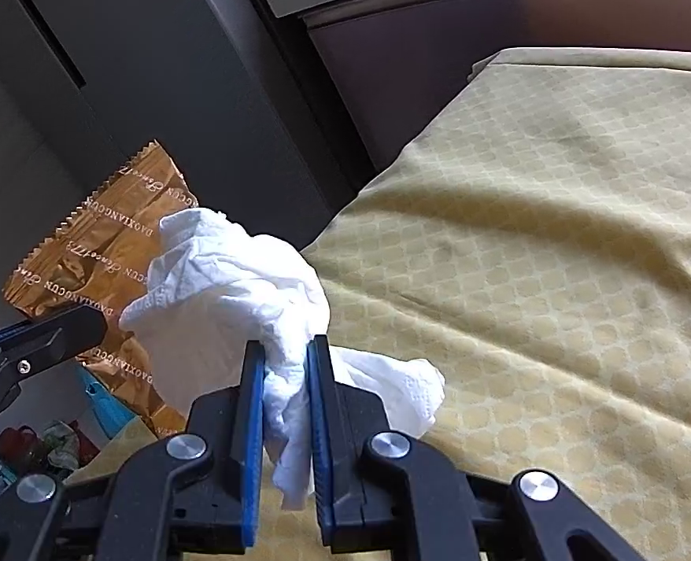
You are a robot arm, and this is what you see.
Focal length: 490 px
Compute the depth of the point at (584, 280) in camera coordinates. 195 mm
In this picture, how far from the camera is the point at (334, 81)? 698 mm
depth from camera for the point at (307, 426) 109 mm
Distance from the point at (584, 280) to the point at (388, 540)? 162 mm
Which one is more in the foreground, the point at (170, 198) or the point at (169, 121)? the point at (170, 198)
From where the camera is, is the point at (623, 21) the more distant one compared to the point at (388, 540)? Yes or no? yes
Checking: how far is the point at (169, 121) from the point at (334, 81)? 334 mm
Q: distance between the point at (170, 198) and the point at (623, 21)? 509 mm
